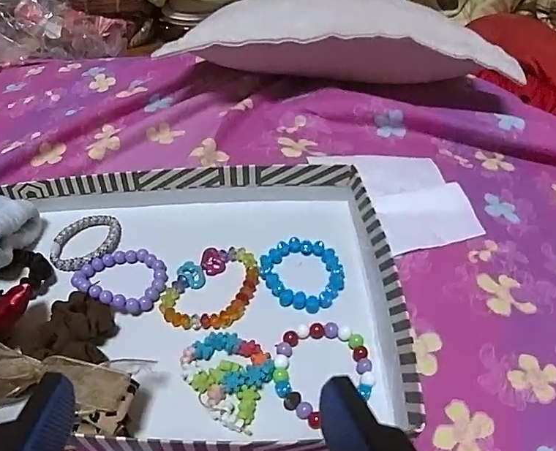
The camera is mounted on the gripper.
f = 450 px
The z-distance from the camera to the white pillow located at (x=331, y=40) is 0.461m.
The striped-rim white tray located at (x=389, y=278) has a depth from the camera of 0.284m.
As the crow flies, the striped-rim white tray located at (x=389, y=278) to the white pillow located at (x=331, y=40) is 0.294m.
The z-distance from the camera to the surface at (x=117, y=11) is 0.789m.
The camera sees the surface at (x=363, y=119) at a depth of 0.486m.
